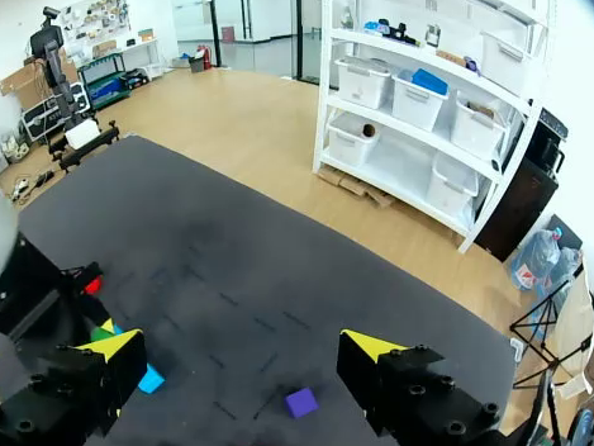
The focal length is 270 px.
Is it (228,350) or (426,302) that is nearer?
(228,350)

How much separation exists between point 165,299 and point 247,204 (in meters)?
0.242

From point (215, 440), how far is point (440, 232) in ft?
5.333

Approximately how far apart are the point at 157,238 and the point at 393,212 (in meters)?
1.435

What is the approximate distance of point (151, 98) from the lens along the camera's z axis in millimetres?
2718

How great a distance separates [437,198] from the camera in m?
1.396

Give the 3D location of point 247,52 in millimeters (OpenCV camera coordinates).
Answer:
(-588, -2436, 3208)

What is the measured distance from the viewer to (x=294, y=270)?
425 mm

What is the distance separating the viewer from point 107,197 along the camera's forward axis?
51.1 centimetres

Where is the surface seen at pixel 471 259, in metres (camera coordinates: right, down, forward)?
(1.089, 0.194, 1.384)

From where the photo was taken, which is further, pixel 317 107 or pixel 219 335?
pixel 317 107

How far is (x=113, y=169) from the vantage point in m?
0.585

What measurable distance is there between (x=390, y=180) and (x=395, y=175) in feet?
0.235

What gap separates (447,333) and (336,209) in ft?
4.058

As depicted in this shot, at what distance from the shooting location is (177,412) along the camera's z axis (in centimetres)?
25.4

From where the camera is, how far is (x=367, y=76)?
1.189 meters

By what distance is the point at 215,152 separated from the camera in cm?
189.7

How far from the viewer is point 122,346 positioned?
0.242 ft

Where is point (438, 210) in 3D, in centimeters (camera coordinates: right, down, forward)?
(83.8, -8.1, 141.8)

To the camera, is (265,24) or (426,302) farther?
(265,24)

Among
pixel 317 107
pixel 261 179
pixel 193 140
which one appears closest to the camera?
pixel 261 179

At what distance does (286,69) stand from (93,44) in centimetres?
265.7

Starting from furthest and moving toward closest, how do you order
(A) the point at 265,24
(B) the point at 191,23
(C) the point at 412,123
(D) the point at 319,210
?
(B) the point at 191,23, (A) the point at 265,24, (D) the point at 319,210, (C) the point at 412,123
